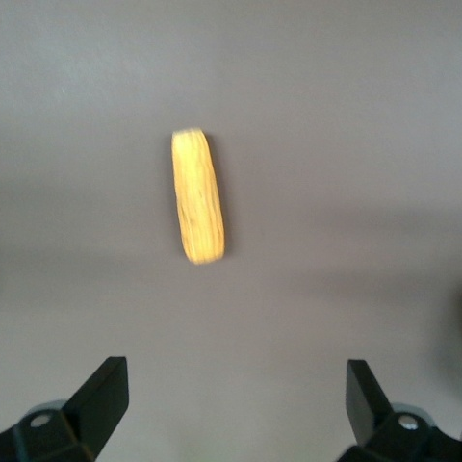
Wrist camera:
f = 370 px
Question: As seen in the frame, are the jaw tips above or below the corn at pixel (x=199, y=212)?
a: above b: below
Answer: b

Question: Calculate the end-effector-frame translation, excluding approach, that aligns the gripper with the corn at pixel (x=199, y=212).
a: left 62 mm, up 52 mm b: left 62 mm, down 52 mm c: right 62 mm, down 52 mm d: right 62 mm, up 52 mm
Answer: a

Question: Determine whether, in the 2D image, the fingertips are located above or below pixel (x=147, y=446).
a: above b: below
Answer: a

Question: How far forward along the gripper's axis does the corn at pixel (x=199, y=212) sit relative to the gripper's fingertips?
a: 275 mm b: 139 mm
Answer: a

